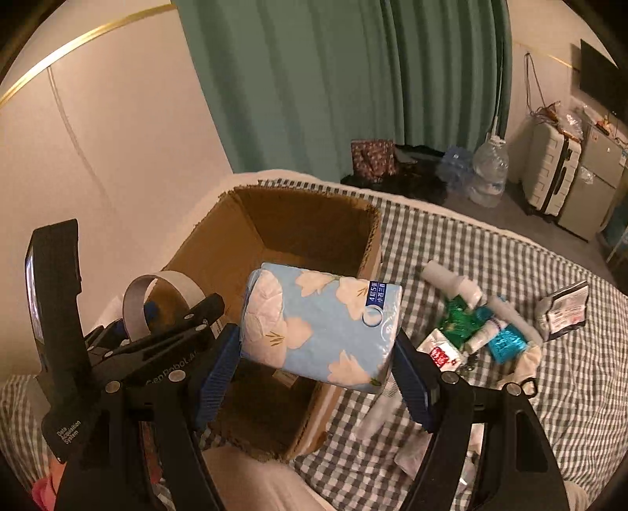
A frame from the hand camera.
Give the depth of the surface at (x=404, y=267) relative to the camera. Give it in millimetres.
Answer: In camera coordinates, the surface at (x=404, y=267) has a depth of 343 mm.
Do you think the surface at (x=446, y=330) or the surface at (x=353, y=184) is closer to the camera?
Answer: The nearer to the camera, of the surface at (x=446, y=330) and the surface at (x=353, y=184), is the surface at (x=446, y=330).
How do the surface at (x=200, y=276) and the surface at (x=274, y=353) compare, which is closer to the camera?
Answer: Between the surface at (x=200, y=276) and the surface at (x=274, y=353), the one closer to the camera is the surface at (x=274, y=353).
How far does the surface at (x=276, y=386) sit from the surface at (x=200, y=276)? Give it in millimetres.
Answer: The vector from the surface at (x=200, y=276) to the surface at (x=276, y=386) has a length of 169 mm.
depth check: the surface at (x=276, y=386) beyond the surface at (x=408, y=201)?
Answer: No
